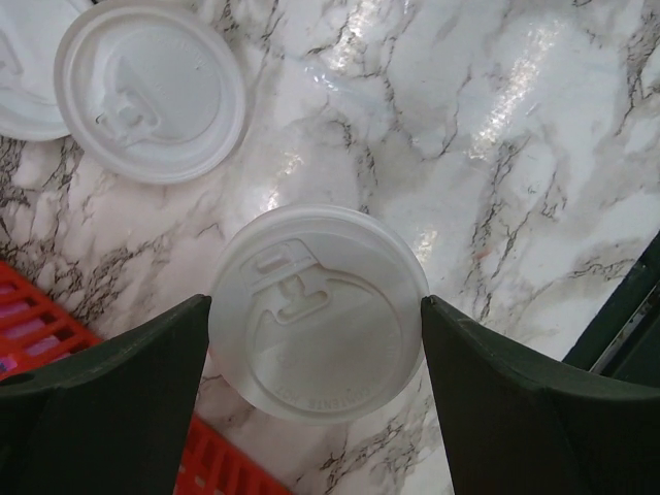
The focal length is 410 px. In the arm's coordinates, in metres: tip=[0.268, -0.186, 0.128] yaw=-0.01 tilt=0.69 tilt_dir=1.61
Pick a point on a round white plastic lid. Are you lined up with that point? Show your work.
Round white plastic lid: pixel (33, 25)
Going straight down, the gripper lands at: (315, 303)
Gap right in the image: about -0.154 m
Gap up in the image: about 0.124 m
Image right, in the arm's axes = (cos(yaw), sin(yaw)) = (cos(-0.01), sin(-0.01)) = (1.000, -0.010)
Image up, in the arm's axes = (-sin(yaw), cos(yaw)) = (0.010, 1.000)
Move = gap right * image right + gap up * image up = -0.154 * (1.000, -0.010) + 0.124 * (0.010, 1.000) = (-0.153, 0.126) m
Goal = tip + move = (0.268, -0.186) + (-0.153, 0.126) = (0.115, -0.060) m
Distance to move = sqrt((-0.153)^2 + 0.126^2) = 0.198 m
Lined up (within 0.02 m)? 0.198 >= 0.02, so no
